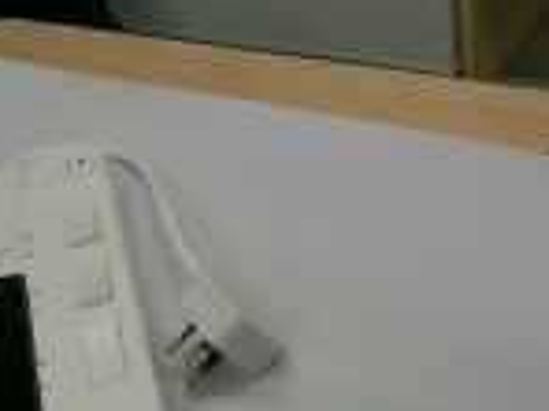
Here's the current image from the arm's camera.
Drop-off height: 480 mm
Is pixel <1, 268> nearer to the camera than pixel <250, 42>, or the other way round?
Pixel <1, 268> is closest.
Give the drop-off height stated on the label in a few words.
480 mm
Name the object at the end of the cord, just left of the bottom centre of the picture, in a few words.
A white power plug
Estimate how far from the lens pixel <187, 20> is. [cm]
Its depth is about 189.3 centimeters.
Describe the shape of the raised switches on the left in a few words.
Roughly rectangular
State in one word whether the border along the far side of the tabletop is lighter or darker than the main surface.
Darker
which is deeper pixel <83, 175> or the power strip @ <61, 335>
Pixel <83, 175> is farther.
